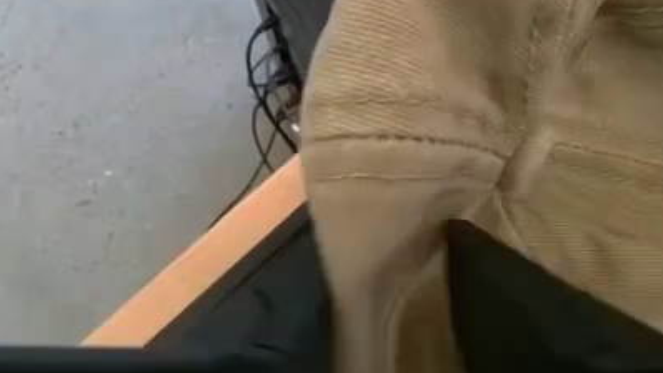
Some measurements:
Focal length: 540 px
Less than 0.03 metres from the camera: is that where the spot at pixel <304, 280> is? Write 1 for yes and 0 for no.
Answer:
0
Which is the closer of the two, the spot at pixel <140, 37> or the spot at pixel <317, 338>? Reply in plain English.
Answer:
The spot at pixel <317, 338> sits closer.
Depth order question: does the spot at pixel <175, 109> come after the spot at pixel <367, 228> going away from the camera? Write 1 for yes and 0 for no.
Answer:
1
